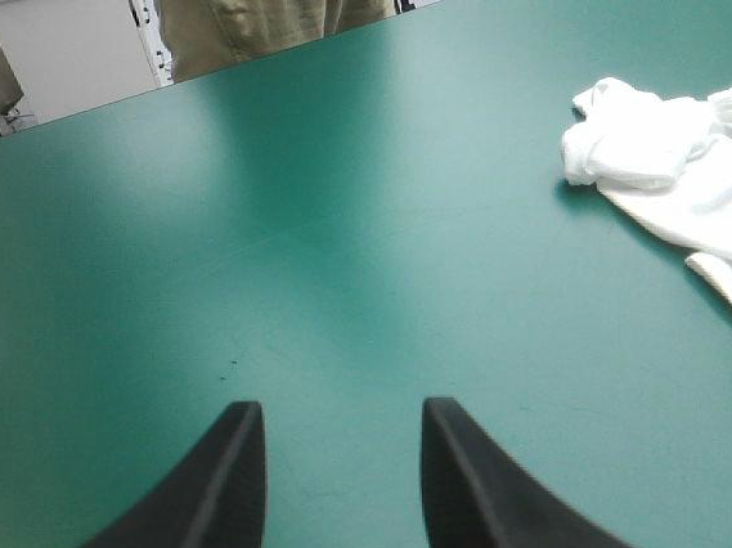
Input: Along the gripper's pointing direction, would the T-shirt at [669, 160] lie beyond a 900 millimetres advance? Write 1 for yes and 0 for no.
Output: 0
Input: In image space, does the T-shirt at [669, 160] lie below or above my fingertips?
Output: above
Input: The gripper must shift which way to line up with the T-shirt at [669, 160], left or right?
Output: right
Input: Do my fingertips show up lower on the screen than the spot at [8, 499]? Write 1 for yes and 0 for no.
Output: 0
